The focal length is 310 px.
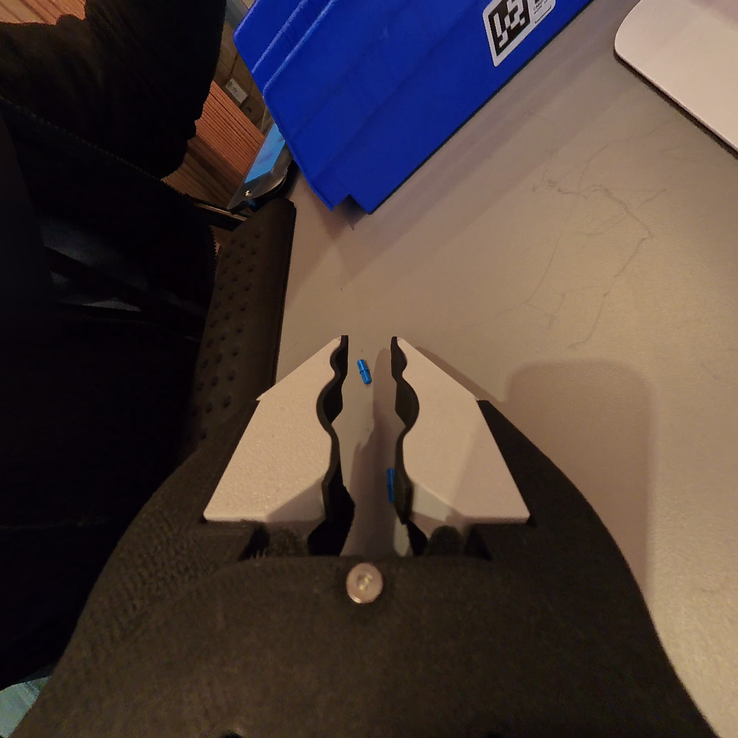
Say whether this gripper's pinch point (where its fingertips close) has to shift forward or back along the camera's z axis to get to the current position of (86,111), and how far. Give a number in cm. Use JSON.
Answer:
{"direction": "forward", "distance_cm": 16.1}

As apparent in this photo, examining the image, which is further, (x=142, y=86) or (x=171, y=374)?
(x=142, y=86)

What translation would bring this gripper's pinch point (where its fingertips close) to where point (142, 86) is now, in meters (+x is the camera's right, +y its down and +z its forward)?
(-0.248, -0.293, 0.185)

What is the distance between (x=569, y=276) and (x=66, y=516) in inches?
12.54

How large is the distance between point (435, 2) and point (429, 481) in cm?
23.5

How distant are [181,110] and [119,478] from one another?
41.7cm

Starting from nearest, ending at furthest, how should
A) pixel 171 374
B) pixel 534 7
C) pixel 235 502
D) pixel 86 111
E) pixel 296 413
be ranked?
pixel 235 502 < pixel 296 413 < pixel 534 7 < pixel 171 374 < pixel 86 111

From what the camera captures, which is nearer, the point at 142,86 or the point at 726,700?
the point at 726,700

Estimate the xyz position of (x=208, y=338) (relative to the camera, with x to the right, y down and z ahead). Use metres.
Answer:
(-0.149, -0.029, 0.288)

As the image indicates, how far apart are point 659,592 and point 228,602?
0.126 metres

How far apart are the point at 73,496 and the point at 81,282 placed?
6.26 inches

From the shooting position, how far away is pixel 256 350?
0.245 meters

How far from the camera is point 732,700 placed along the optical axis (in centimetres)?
8.2

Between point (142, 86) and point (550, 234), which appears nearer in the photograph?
point (550, 234)

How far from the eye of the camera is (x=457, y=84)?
0.645 ft

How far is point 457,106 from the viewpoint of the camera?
8.16 inches

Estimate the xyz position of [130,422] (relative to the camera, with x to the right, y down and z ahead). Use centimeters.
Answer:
(-17.9, 4.0, 23.2)

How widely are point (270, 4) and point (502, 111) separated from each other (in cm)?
24.0

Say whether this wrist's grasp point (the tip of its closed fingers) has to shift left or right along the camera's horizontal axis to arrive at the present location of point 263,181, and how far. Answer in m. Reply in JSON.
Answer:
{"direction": "left", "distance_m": 0.118}

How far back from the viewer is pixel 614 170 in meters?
0.147

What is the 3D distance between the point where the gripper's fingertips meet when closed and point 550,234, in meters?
0.104

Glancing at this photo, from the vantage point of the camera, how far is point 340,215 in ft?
0.886

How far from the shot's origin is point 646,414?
112 millimetres

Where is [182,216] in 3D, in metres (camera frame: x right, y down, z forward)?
(-0.192, -0.157, 0.319)

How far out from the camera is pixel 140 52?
0.320 m

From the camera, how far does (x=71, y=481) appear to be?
0.651 feet

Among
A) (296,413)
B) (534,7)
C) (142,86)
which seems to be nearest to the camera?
(296,413)
